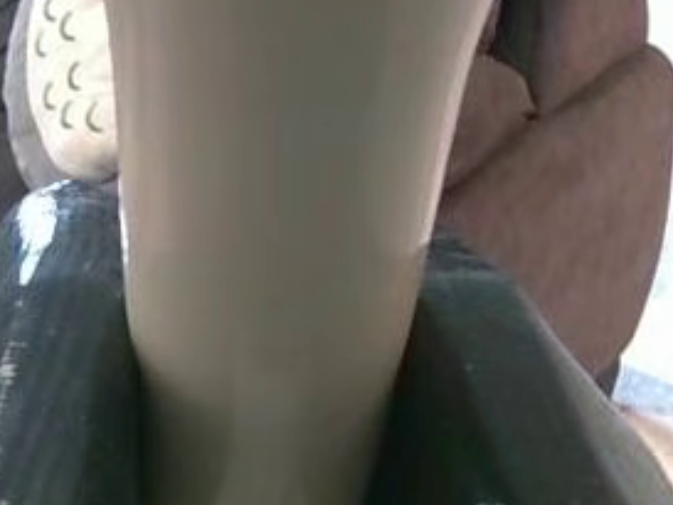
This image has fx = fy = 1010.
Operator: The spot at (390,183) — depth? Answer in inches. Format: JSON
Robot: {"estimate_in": 2.6}
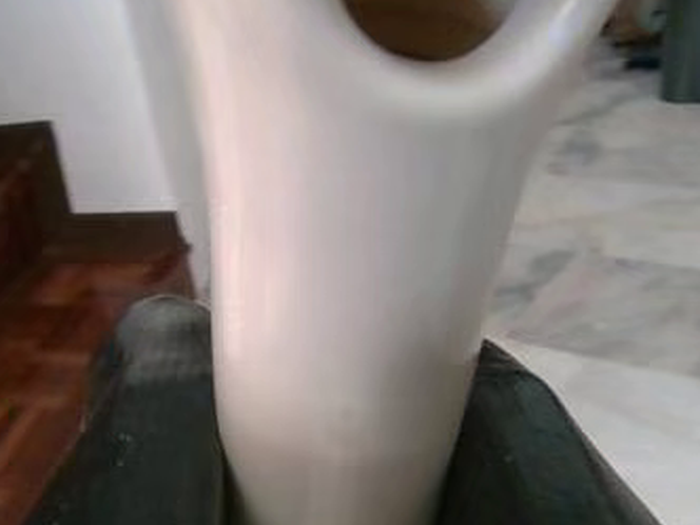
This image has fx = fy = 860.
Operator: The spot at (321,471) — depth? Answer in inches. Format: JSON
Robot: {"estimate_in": 2.6}
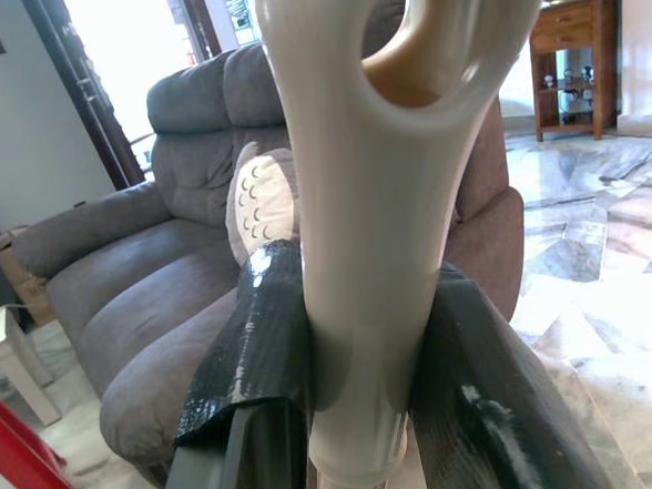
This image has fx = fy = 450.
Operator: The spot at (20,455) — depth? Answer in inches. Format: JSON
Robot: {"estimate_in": 38.3}
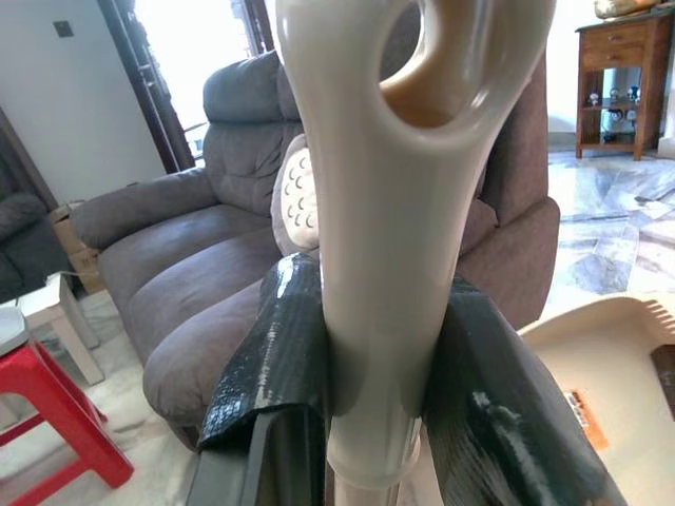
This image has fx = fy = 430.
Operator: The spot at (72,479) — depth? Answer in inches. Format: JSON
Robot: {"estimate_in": 40.2}
